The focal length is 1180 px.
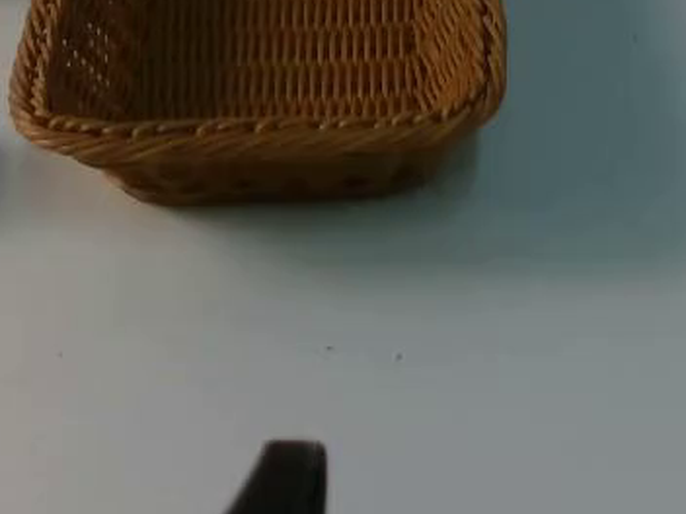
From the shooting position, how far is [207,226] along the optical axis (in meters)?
0.508

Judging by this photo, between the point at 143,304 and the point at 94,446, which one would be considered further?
the point at 143,304

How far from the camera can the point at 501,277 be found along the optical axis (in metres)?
0.481

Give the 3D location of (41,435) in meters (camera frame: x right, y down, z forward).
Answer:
(-0.112, 0.066, 0.449)

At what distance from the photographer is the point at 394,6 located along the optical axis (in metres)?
0.579

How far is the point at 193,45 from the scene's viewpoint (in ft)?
1.874

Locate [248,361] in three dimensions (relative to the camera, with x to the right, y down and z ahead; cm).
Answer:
(-3.7, 4.0, 46.3)

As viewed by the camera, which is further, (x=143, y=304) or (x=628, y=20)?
(x=628, y=20)

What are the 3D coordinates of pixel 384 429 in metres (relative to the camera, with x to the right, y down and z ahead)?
(0.016, 0.064, 0.441)

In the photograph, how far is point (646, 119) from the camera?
531 millimetres

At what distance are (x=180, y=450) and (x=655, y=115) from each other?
10.18 inches

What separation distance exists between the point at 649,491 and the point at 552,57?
0.745 feet

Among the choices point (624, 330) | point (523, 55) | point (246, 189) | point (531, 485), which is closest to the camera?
point (531, 485)

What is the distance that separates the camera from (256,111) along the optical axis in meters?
0.540

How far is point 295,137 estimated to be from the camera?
0.449m

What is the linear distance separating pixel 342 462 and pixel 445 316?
0.246 feet

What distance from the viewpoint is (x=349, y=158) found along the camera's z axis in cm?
46.5

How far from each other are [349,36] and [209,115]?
0.266 ft

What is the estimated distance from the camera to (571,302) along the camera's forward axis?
0.471 metres

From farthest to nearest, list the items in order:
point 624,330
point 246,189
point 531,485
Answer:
point 246,189 → point 624,330 → point 531,485

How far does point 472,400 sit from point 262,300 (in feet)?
0.314

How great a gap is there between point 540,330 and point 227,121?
5.77 inches

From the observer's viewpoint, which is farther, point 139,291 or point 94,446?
point 139,291
